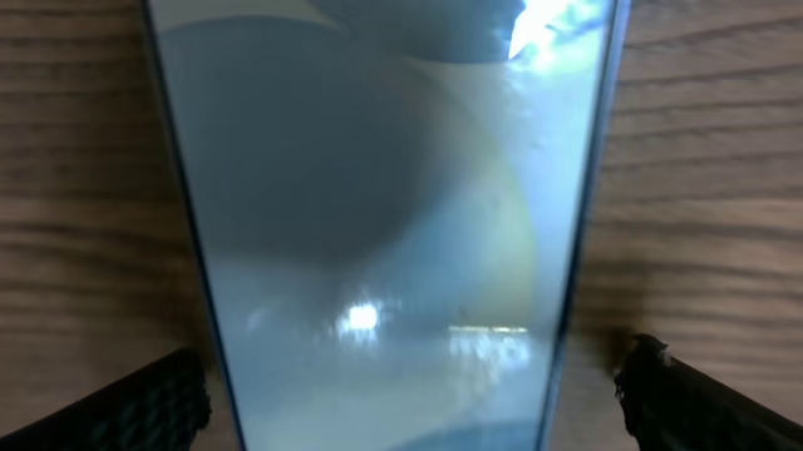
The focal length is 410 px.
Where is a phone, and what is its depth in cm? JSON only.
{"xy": [385, 123], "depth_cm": 7.4}
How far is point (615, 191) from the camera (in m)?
0.08
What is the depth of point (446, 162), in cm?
7.7
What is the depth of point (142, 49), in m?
0.07
